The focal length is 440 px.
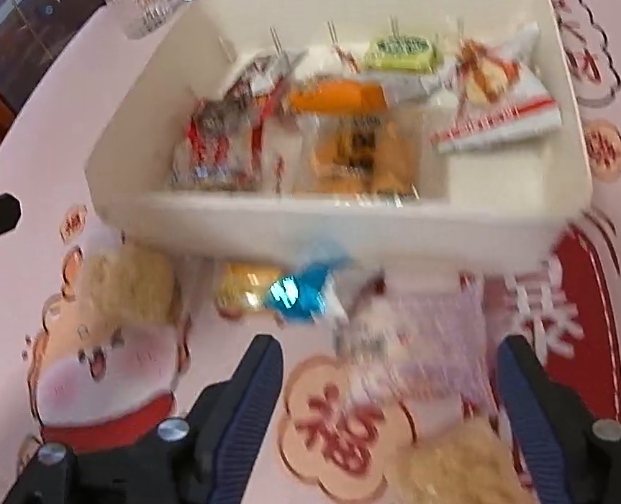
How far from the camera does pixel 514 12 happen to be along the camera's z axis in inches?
11.92

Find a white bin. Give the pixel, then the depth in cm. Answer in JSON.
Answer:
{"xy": [330, 226], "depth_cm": 22.4}

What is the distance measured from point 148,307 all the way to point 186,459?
22.4 cm

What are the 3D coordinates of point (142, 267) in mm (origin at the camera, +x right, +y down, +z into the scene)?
(-121, 12, 299)

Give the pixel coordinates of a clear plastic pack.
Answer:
(424,345)

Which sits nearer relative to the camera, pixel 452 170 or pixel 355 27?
pixel 452 170

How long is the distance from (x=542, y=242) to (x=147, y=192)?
290mm

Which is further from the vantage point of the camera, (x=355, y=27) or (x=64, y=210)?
(x=64, y=210)

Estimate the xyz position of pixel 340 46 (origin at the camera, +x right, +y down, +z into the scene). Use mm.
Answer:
(24, -196, 388)

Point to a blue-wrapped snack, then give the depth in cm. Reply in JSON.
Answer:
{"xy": [301, 291], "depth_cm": 23.1}

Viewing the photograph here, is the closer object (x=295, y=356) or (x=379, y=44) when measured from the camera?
(x=295, y=356)

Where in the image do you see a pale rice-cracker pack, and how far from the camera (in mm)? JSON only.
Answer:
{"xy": [129, 284], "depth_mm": 293}

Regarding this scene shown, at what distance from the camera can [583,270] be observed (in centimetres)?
23.6

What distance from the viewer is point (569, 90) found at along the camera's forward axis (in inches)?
7.77

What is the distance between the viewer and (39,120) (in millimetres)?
525

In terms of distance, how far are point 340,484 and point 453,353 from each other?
10.3 centimetres

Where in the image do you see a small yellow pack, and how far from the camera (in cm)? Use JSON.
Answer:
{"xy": [244, 284], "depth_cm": 28.1}

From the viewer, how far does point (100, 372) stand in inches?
12.03

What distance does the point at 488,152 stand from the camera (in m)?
0.286

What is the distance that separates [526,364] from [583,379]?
0.527 ft

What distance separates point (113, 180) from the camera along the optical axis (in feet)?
1.004

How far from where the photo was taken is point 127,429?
27.8 centimetres
